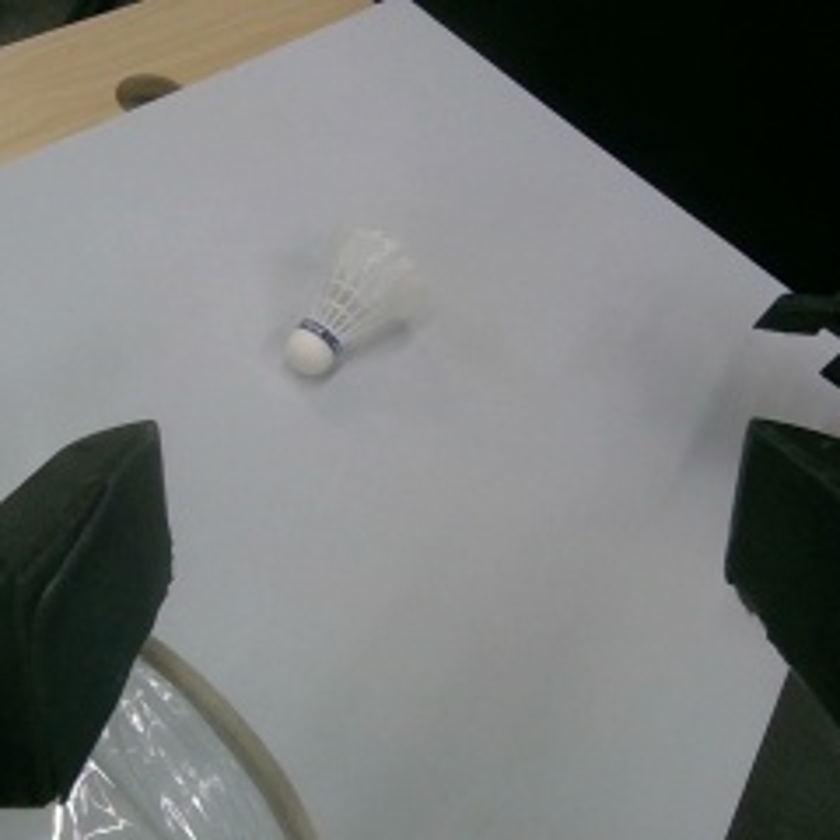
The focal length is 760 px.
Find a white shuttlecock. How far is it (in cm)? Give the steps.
Pixel: (372, 288)
Opposite edges: (322, 373), (396, 242)
Size in pixels = sqrt((396 - 322)**2 + (373 - 242)**2) = 150 px
Actual size ~ 7.8 cm
Distance from the camera = focal length * actual size / size in pixels = 760 * 7.8 / 150 = 39.5 cm
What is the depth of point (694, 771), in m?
0.363
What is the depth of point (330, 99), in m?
0.520
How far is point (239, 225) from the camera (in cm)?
44.0
